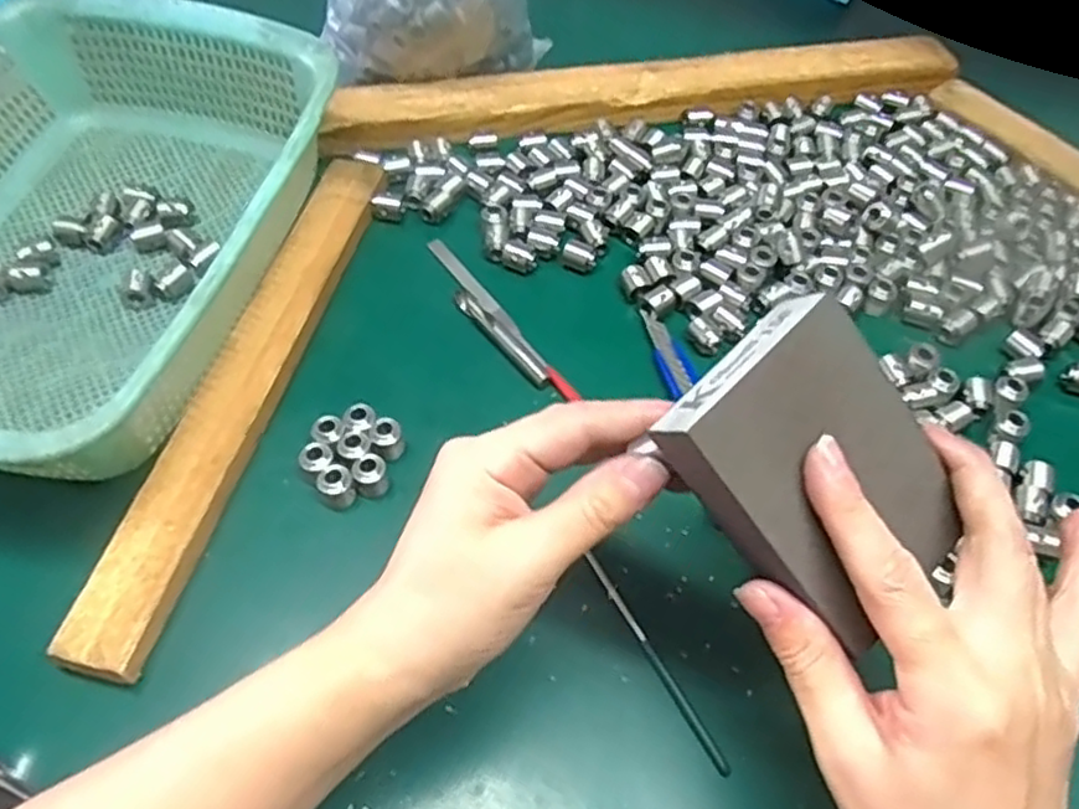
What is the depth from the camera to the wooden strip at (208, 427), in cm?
41.5
